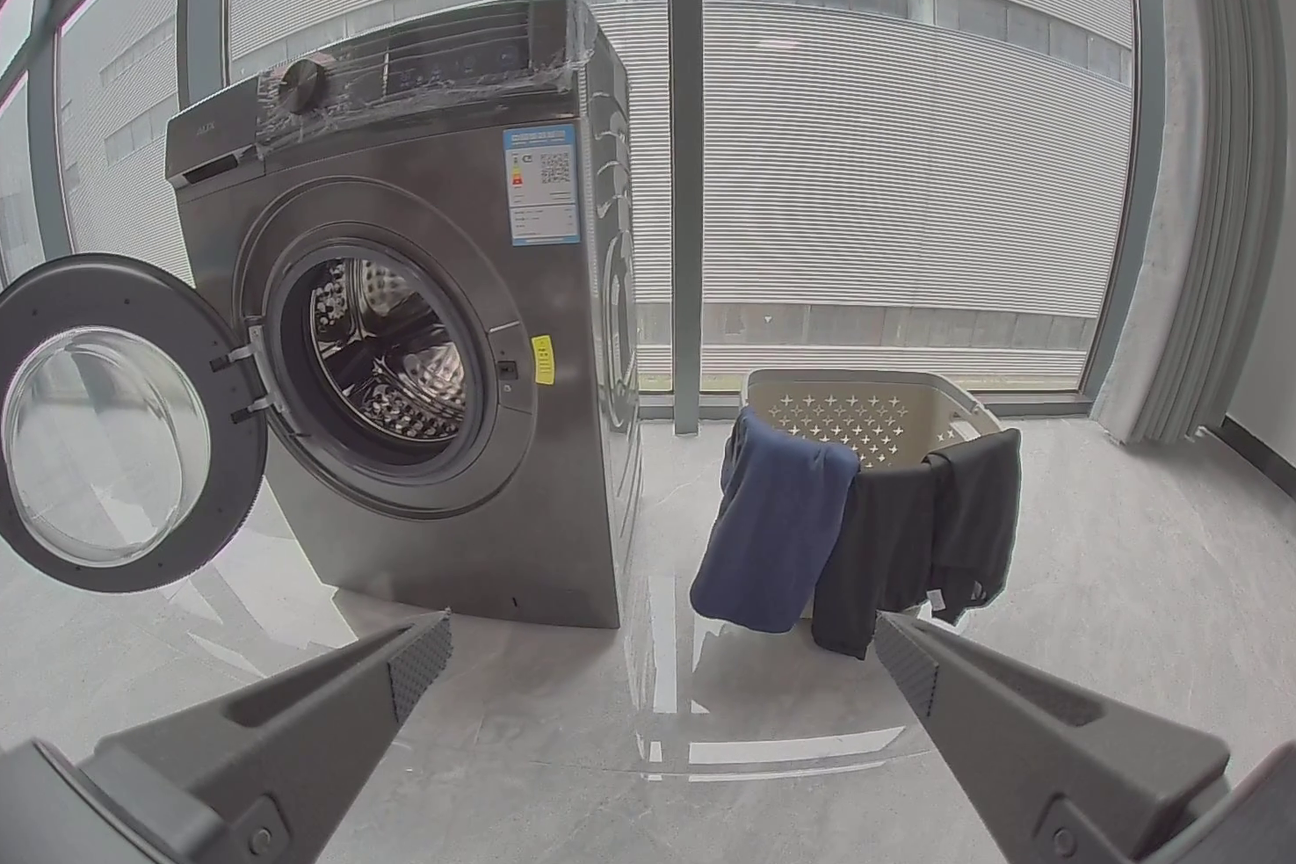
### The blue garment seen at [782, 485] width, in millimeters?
About 153 mm, judging by the image.

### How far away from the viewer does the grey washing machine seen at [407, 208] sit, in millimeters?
411 mm or so.

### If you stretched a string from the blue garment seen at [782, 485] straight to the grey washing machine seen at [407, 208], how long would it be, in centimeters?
approx 52 cm

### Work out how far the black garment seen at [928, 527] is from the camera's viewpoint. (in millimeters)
545 mm.

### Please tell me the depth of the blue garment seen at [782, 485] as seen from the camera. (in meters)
About 0.54 m.

